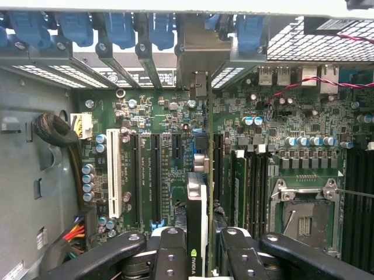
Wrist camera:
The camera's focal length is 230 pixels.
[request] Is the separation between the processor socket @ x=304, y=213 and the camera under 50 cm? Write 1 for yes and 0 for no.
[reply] 1
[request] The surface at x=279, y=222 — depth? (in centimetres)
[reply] approximately 24 cm
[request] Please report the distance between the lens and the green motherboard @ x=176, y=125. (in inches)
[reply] approximately 9 in
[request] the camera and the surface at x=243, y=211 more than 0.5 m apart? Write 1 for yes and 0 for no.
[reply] 0
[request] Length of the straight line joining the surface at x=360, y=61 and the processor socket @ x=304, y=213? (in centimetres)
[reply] approximately 15 cm
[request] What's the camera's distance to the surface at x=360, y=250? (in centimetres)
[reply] approximately 25 cm
